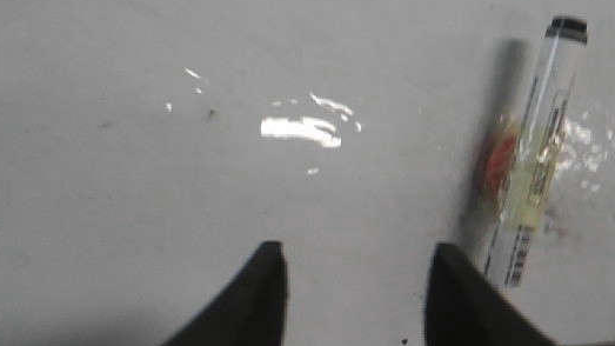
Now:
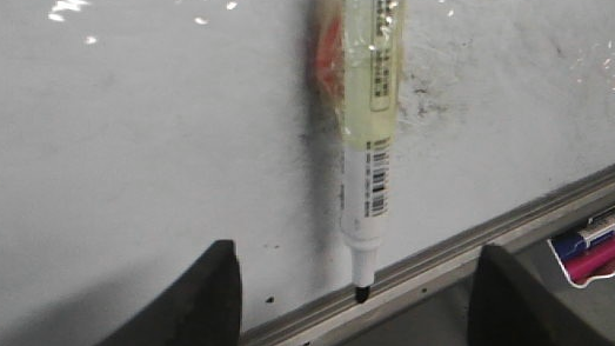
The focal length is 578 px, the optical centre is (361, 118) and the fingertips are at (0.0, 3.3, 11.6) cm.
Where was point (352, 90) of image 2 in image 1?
[516, 184]
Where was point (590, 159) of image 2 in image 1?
out of view
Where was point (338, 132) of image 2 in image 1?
[493, 216]
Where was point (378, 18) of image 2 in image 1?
[547, 139]
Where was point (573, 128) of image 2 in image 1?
out of view
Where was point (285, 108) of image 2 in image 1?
[454, 191]
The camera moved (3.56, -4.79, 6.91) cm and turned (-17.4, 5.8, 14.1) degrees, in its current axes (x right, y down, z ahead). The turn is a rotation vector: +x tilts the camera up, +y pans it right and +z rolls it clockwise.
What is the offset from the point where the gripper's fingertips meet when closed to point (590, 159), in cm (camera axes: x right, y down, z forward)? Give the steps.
In image 1: out of view, so can't triangulate
Depth by eye ≈ 26.8 cm
Right of the camera = (x - centre x) · depth / focal length = (590 - 361) · 26.8 / 578 = 10.6 cm
Down from the camera = (y - centre y) · depth / focal length = (159 - 118) · 26.8 / 578 = 1.9 cm
Offset = (right, down, depth) - fingertips = (10.6, 1.9, 26.8) - (0.0, 3.3, 11.6) = (10.6, -1.4, 15.2) cm
Between the fingers? no
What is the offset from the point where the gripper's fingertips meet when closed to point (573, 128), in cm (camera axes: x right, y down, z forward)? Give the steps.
In image 1: out of view, so can't triangulate
Depth by eye ≈ 25.5 cm
Right of the camera = (x - centre x) · depth / focal length = (573 - 361) · 25.5 / 578 = 9.4 cm
Down from the camera = (y - centre y) · depth / focal length = (128 - 118) · 25.5 / 578 = 0.4 cm
Offset = (right, down, depth) - fingertips = (9.4, 0.4, 25.5) - (0.0, 3.3, 11.6) = (9.4, -2.9, 13.9) cm
Between the fingers? no
